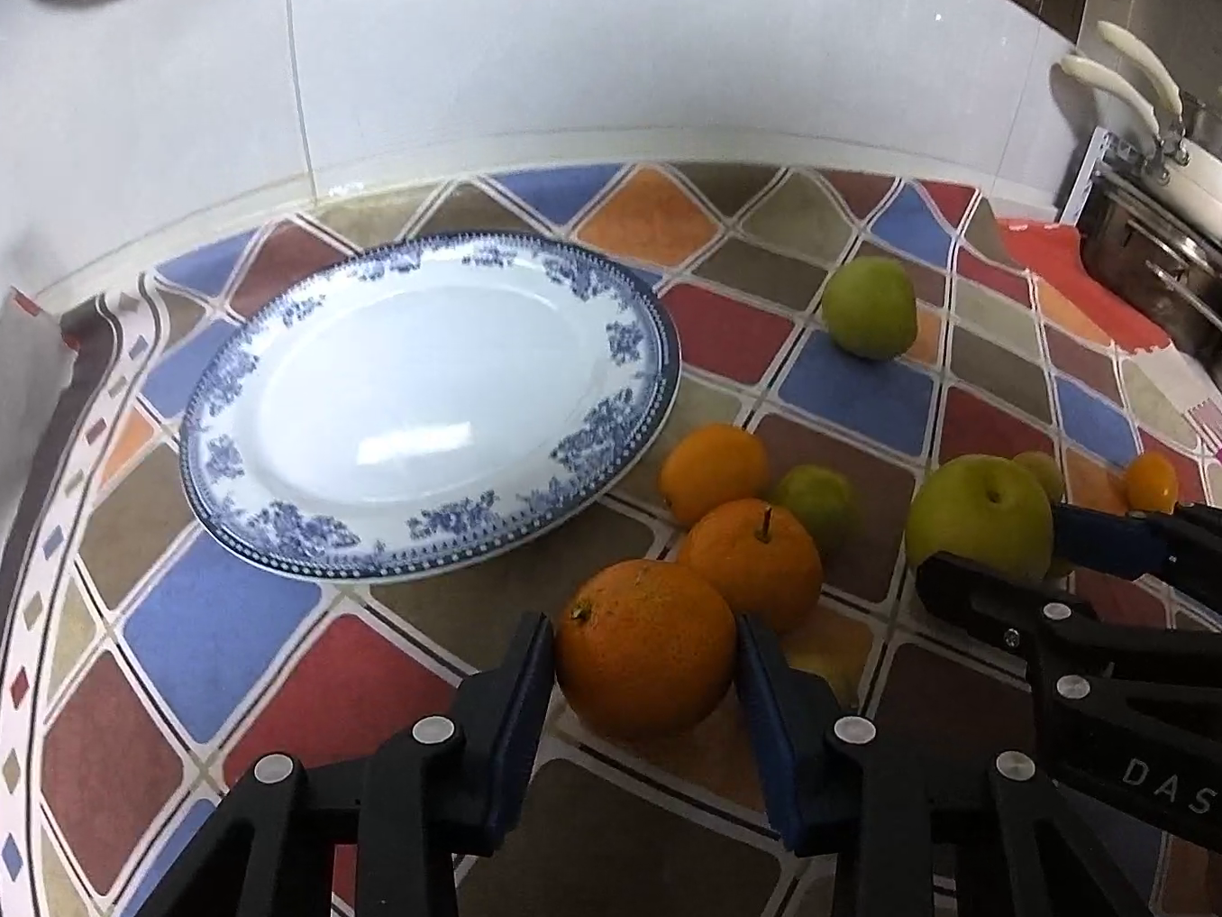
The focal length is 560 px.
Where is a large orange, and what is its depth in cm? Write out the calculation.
Position in the image: (646, 631)
Opposite edges: (556, 649), (734, 649)
Apparent size = 734 - 556 = 178 px
Physical size ≈ 3.6 cm
Distance from the camera = focal length · physical size / apparent size = 560 · 3.6 / 178 = 11.3 cm
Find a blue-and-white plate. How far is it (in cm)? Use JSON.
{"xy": [435, 399], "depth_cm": 20.7}
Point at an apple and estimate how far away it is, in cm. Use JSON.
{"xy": [981, 509], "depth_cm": 13.5}
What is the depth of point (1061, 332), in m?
0.315
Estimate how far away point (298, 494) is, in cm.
16.8
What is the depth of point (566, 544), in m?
0.172
